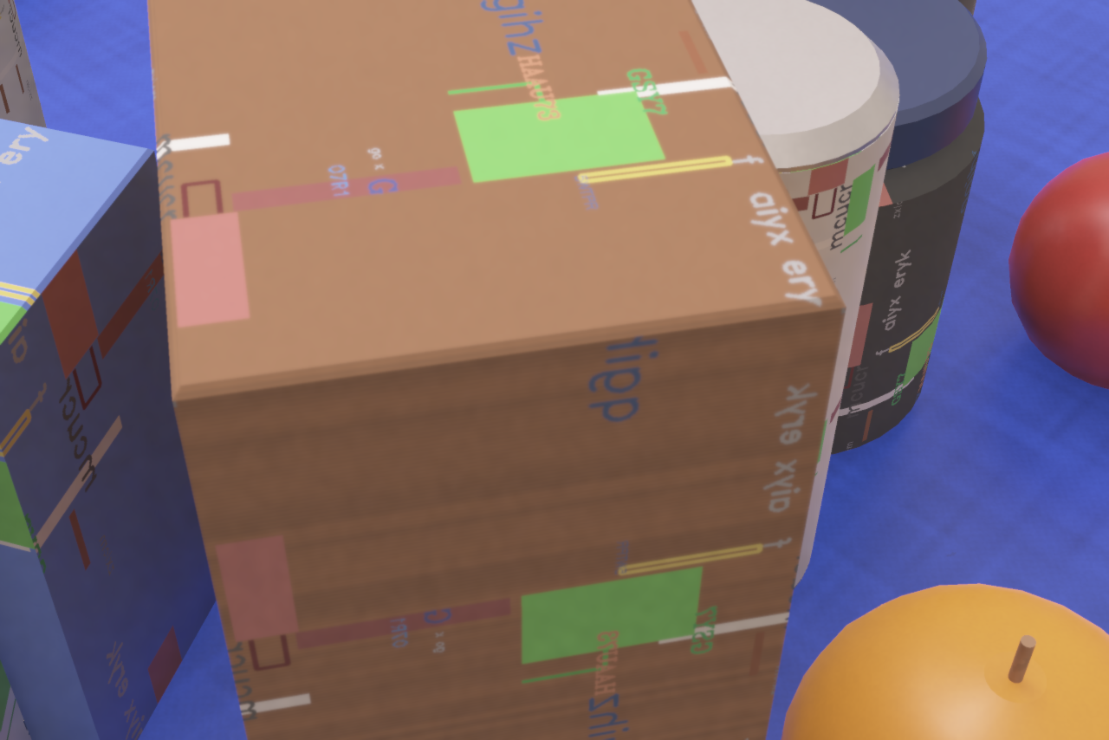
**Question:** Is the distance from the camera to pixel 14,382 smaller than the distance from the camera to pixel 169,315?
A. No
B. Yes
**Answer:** A.

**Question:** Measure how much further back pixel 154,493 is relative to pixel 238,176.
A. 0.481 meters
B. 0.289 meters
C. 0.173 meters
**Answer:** C.

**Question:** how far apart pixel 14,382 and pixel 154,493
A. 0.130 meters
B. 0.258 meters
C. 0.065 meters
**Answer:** C.

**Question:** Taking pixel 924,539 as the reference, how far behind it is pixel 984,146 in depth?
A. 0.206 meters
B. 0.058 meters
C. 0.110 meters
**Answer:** C.

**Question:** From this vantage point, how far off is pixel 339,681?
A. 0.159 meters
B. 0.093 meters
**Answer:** A.

